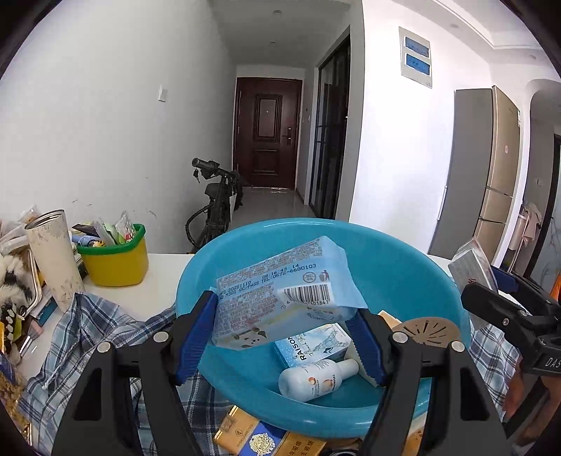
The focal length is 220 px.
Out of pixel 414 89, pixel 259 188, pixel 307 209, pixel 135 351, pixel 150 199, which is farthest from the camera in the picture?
pixel 259 188

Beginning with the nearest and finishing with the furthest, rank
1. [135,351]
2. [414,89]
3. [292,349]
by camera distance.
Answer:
[135,351] < [292,349] < [414,89]

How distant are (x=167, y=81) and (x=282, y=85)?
3.134 m

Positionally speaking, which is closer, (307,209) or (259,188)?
(307,209)

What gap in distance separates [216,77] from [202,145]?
93.9 centimetres

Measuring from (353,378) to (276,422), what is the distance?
149 mm

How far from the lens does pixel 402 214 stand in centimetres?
156.5

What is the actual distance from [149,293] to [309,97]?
3.578 metres

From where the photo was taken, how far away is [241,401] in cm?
10.6

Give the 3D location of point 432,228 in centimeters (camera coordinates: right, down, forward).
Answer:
(141.3, -7.6, 163.9)

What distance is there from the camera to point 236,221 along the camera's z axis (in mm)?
2612

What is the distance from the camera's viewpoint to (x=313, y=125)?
2880 millimetres

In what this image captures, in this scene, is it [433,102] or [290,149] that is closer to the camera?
[433,102]

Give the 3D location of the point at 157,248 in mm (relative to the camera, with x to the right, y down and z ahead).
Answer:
(-724, 67, 1122)

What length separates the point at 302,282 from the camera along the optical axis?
95 millimetres

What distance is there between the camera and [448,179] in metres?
1.415

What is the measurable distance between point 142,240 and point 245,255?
20.6 centimetres

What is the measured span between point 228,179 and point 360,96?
1.130 m

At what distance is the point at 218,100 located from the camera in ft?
7.439

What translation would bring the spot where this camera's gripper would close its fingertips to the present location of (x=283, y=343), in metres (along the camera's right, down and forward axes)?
(0.004, 0.090, 0.100)

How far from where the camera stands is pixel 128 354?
0.198 ft

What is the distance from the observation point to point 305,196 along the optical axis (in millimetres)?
3404

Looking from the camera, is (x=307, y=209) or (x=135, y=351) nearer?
(x=135, y=351)

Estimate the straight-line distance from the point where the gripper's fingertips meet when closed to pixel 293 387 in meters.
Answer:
0.109

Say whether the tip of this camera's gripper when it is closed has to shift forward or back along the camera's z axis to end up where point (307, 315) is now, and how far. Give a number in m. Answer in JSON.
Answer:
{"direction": "back", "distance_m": 0.039}

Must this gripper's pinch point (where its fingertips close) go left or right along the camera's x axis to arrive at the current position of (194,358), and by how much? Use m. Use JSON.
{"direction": "left", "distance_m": 0.036}

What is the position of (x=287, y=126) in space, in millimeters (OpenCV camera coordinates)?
(139, -2073, 3655)
